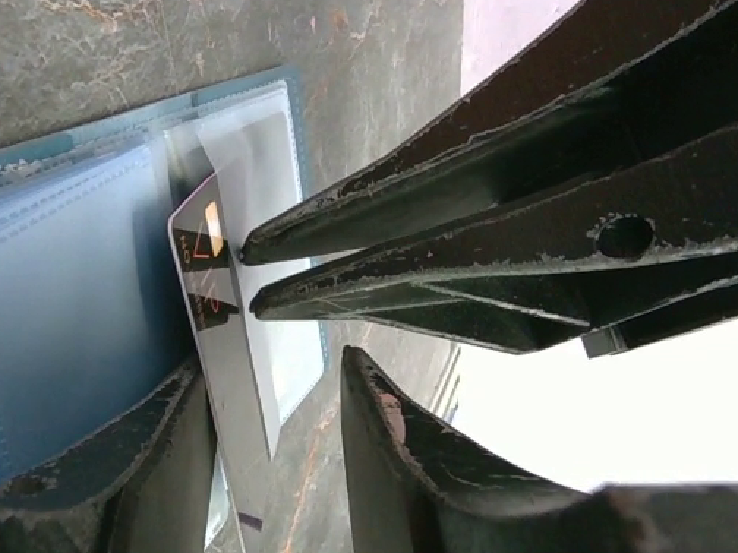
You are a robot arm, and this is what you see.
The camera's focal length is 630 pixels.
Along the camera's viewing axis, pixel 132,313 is 0.115 meters out.
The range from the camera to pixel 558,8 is 0.469 meters.
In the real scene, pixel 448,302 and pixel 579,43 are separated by 0.067 meters, point to point.
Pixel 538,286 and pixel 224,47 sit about 0.097 meters from each other.
